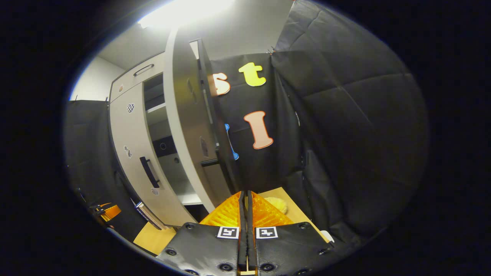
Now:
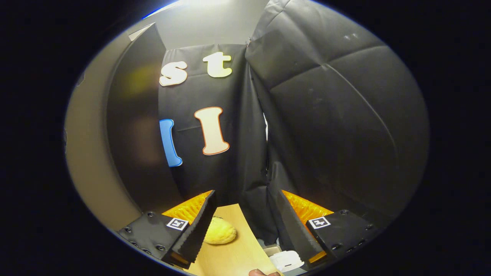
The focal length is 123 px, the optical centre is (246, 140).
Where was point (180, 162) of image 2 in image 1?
[237, 157]
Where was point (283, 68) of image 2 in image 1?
[312, 85]
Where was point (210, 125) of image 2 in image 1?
[257, 125]
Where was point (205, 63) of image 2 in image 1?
[242, 73]
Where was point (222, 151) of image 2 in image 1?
[267, 145]
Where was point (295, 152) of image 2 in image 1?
[324, 140]
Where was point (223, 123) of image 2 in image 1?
[266, 123]
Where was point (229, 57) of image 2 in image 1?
[260, 67]
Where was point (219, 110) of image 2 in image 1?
[262, 113]
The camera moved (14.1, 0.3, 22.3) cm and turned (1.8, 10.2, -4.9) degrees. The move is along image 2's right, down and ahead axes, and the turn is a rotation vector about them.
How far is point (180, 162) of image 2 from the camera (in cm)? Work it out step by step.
Same point in image 1: (237, 157)
Lens distortion: too large to triangulate
Estimated depth ~ 60.9 cm
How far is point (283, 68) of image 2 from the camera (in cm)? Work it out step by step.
Same point in image 1: (312, 85)
Lens distortion: too large to triangulate
Estimated depth ~ 34.6 cm
